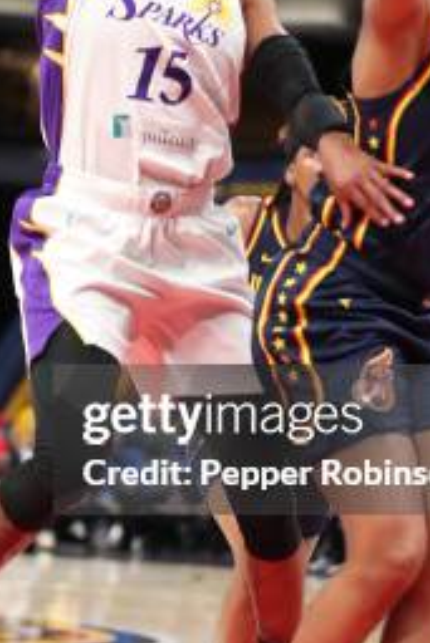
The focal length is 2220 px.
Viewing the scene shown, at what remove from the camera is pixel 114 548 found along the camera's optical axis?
20970mm

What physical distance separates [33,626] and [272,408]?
7239 millimetres

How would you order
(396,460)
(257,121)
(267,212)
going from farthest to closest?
(257,121), (267,212), (396,460)

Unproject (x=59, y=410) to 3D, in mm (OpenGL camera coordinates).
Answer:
(-358, -205, -5130)

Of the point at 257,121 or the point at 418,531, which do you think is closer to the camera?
the point at 418,531

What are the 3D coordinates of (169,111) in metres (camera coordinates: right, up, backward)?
(-0.11, 0.50, -5.24)

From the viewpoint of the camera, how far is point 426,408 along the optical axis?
4.76 m

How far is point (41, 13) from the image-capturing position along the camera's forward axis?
5282mm

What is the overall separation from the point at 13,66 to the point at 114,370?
2631 cm

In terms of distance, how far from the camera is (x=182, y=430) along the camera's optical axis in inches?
215

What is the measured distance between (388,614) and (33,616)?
8314 millimetres

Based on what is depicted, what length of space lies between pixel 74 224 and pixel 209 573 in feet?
44.4

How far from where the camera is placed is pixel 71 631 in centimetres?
1192

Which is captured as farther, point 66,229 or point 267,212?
point 267,212

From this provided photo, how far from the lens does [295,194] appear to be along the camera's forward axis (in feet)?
19.6

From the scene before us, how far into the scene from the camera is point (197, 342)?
533 centimetres

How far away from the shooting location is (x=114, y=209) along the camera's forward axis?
524cm

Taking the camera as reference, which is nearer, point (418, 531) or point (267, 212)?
point (418, 531)

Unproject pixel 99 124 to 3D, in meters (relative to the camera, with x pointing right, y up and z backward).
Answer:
(-0.27, 0.46, -5.23)

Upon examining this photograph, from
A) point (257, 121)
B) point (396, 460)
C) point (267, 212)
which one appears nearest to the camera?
point (396, 460)

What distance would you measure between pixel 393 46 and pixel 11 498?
1.43m

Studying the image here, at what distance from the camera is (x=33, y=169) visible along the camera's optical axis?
29.0 m

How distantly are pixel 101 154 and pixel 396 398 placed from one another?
3.29ft
